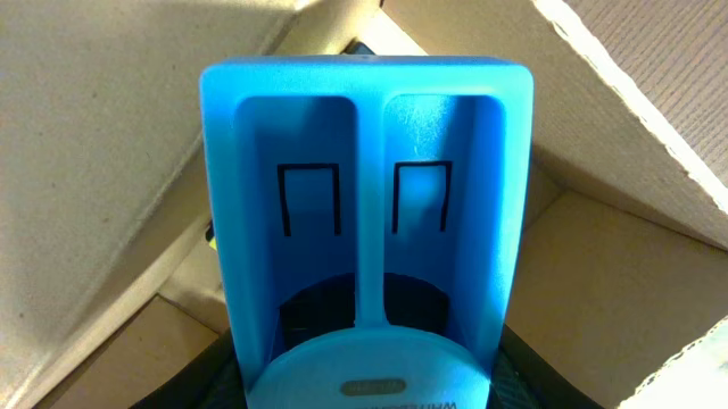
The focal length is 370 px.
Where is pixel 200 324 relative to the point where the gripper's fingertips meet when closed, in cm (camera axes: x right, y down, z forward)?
(-8.9, 3.1, 10.5)

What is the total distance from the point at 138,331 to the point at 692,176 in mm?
211

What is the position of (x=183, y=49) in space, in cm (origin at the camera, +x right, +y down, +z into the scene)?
(-4.1, -3.5, 8.2)

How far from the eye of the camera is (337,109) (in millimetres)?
63

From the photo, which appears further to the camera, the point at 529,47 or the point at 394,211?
the point at 529,47

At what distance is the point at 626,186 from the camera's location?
123mm

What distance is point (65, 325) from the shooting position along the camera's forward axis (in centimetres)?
9.9

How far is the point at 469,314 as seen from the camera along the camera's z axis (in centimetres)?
7.3

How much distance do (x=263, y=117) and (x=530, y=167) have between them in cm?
15.9

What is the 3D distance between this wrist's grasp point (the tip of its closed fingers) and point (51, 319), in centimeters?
8.4

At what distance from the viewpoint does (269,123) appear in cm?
6.3

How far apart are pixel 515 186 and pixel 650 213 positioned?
99 mm

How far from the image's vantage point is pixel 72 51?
0.271ft

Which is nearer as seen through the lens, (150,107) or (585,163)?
(150,107)

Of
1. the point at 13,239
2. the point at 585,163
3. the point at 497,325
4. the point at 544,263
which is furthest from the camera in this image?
the point at 544,263

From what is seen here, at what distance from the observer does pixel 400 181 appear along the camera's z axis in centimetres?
6.9

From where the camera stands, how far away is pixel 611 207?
0.156 m

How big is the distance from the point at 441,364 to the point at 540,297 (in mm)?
104

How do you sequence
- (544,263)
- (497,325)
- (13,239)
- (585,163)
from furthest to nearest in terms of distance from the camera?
(544,263) > (585,163) > (13,239) > (497,325)

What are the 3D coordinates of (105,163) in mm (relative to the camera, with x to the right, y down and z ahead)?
(-63, -10, 88)

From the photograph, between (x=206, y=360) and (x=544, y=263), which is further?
(x=544, y=263)

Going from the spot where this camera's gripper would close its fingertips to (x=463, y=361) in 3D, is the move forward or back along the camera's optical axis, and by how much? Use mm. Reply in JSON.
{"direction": "back", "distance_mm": 24}

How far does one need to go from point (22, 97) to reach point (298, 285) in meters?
0.079

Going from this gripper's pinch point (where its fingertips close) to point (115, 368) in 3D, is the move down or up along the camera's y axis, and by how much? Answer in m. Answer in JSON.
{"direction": "down", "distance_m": 0.032}

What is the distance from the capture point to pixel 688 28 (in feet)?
0.569

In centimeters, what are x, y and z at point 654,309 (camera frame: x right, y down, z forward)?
(9.0, 3.3, 11.4)

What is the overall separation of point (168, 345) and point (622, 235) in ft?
0.666
